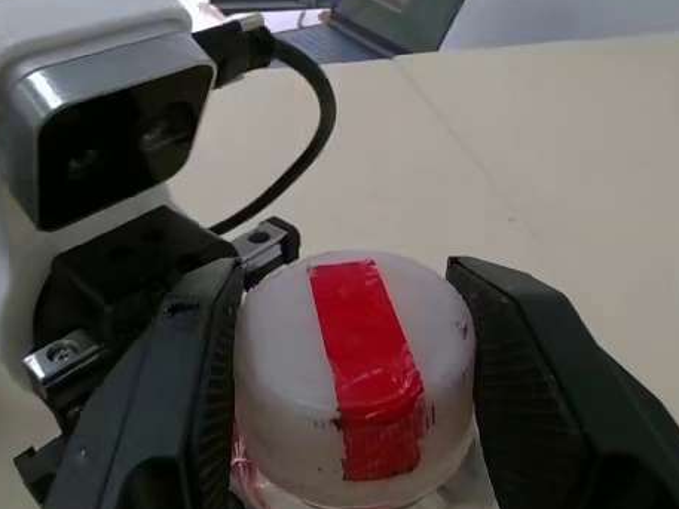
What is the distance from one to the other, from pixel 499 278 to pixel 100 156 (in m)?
0.080

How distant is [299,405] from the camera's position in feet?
0.260

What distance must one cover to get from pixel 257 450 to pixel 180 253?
0.232 feet

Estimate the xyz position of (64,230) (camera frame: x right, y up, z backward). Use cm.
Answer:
(-6.9, 0.6, -14.1)

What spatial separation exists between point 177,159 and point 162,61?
32 mm

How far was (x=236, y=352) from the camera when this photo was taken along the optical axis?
8.9cm

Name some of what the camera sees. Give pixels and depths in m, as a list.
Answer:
- red-and-white cap [354, 379]: 0.081 m

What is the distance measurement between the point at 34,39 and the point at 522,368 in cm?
9.6

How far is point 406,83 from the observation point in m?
0.636

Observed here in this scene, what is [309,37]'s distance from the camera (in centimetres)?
111.8

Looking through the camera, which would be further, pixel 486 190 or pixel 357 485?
pixel 486 190

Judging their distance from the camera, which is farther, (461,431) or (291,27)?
(291,27)

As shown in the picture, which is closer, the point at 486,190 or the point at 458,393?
the point at 458,393

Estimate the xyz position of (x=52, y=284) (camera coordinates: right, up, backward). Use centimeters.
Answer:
(-7.3, -0.8, -14.4)

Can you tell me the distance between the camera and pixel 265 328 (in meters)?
0.090

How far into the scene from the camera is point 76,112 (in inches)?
3.92

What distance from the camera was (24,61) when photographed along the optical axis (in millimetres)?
99

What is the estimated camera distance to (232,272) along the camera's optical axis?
3.74 inches
